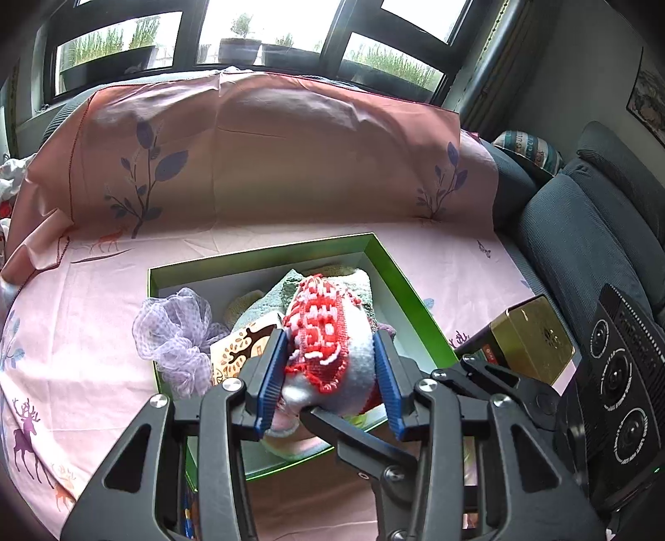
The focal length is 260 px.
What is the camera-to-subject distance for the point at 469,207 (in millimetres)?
580

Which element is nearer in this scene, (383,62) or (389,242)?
(389,242)

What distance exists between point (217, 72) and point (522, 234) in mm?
941

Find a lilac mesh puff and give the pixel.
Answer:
(174, 333)

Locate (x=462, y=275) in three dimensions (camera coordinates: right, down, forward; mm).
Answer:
(249, 5, 450)

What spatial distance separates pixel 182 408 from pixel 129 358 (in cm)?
21.7

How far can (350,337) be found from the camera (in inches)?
4.22

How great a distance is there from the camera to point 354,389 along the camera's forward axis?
100 mm

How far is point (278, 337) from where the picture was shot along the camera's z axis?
10.7cm

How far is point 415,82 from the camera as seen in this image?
1.013 meters

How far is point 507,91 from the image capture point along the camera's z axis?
2.557 ft

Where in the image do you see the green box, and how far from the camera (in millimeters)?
(399,279), 297 millimeters

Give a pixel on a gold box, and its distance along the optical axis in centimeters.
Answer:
(532, 337), 18.5 centimeters

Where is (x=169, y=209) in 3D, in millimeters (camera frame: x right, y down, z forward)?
(-272, -104, 351)

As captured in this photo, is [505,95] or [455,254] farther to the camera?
[505,95]

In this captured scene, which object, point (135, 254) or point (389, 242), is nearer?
point (135, 254)

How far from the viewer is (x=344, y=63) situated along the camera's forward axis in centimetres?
83.3

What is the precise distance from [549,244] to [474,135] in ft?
1.370

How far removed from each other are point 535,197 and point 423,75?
85.4cm

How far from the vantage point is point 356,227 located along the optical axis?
17.43 inches
